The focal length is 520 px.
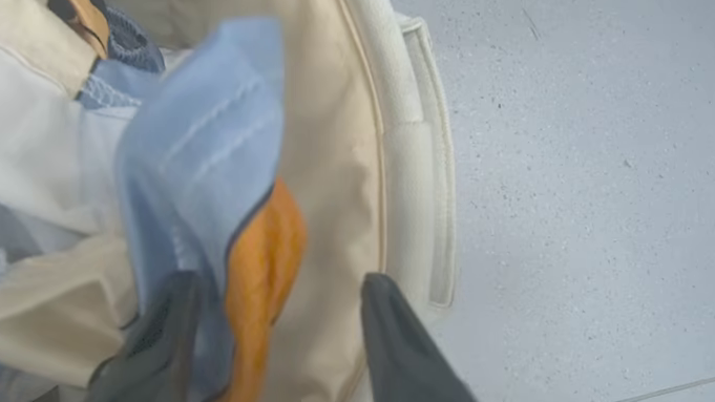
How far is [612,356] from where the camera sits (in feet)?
1.784

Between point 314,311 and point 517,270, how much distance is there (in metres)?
0.387

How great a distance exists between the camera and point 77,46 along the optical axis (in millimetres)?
140

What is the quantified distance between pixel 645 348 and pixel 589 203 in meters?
0.168

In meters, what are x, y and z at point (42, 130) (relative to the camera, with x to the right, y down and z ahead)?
(-0.087, -0.020, 0.134)

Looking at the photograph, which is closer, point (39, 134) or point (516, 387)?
point (39, 134)

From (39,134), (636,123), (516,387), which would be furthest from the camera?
(636,123)

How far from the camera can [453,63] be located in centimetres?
50.9

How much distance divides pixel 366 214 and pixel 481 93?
40.3 centimetres

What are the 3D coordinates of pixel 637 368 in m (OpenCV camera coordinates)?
(0.293, 0.177, 0.559)

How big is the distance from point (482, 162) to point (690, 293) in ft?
1.098

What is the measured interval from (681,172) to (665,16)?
215 mm

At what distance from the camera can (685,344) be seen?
609 mm

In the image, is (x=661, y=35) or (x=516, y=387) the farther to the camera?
(x=661, y=35)

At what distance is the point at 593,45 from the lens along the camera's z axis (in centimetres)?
63.2

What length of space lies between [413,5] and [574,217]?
27.0 centimetres

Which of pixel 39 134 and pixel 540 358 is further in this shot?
pixel 540 358

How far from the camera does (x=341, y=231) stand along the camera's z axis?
0.155 meters

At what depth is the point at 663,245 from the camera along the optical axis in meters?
0.625

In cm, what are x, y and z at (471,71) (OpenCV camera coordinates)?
(10.9, -12.4, 52.2)

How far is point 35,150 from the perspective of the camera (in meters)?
0.133

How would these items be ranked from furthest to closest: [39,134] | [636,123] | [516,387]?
[636,123], [516,387], [39,134]

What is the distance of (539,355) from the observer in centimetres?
49.4
